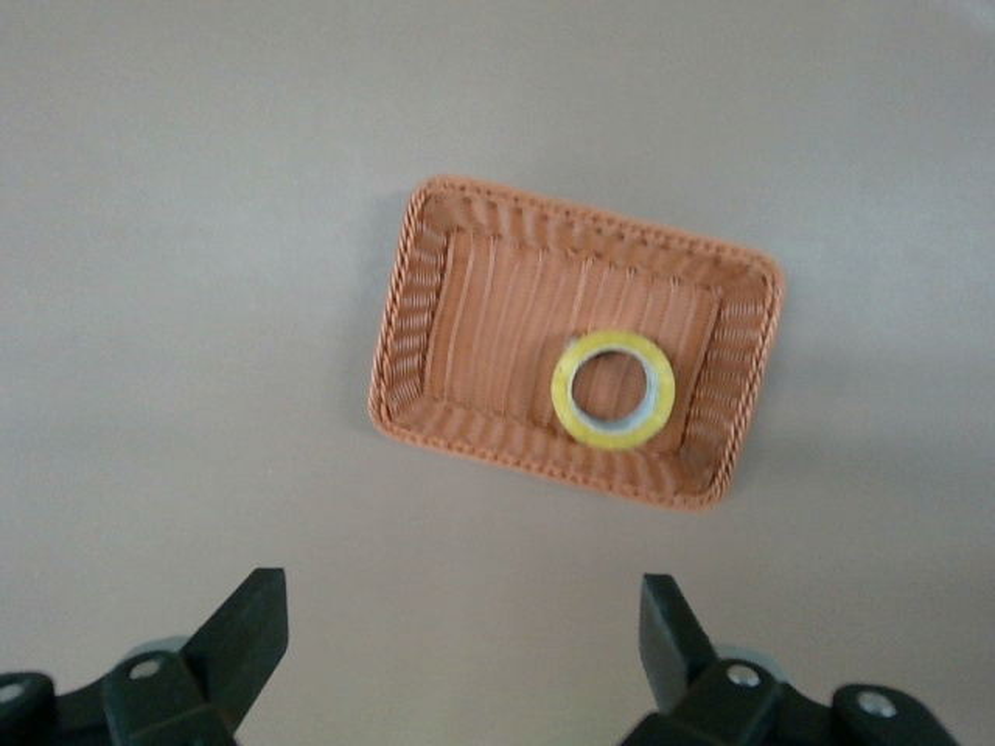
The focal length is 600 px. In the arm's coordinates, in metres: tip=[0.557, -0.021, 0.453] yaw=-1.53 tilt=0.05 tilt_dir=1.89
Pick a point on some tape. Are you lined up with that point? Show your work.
Tape: at (630, 431)
Spot straight below the gripper: (515, 394)
Error right in the picture: about 0.109 m
Error up in the picture: about -0.028 m
Picture right, in the arm's axes = (cos(yaw), sin(yaw)) = (cos(-1.53), sin(-1.53)) = (0.041, -0.999)
Picture up, in the arm's axes = (-sin(yaw), cos(yaw)) = (0.999, 0.041)
Move = error right * picture right + error up * picture up = 0.109 * (0.041, -0.999) + (-0.028) * (0.999, 0.041) = (-0.024, -0.110) m
New position = tip + move = (0.557, -0.021) + (-0.024, -0.110) = (0.533, -0.131) m
Length of the move = sqrt((-0.024)^2 + (-0.110)^2) = 0.113 m
Lined up (within 0.02 m)? 0.113 >= 0.02, so no
